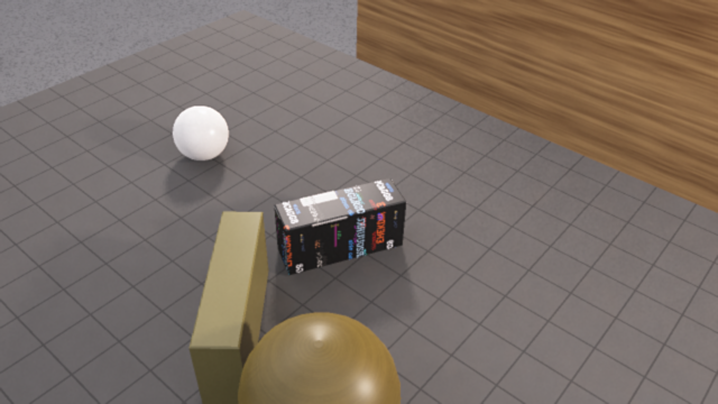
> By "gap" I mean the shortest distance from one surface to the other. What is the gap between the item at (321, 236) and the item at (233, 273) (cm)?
1.0
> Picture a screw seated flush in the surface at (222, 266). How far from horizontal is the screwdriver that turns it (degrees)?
90
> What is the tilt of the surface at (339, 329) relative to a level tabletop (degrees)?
22
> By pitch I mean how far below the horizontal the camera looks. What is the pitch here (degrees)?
40
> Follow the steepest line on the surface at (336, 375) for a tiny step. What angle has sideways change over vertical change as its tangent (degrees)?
67
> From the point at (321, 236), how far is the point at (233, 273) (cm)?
7.1
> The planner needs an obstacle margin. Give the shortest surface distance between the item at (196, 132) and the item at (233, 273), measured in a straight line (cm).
10.6
